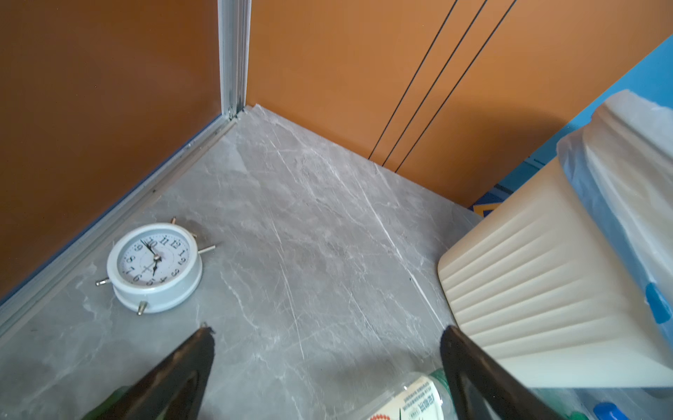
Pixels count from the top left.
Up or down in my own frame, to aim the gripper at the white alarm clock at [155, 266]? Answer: Go down.
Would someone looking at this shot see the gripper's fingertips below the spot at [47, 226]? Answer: Yes.
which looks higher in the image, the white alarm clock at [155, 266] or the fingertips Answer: The white alarm clock at [155, 266] is higher in the image.
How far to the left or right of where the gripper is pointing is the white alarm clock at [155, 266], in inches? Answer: Best guess: 7.3 inches to the left.
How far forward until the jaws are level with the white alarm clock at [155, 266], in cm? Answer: Approximately 14.3 centimetres.
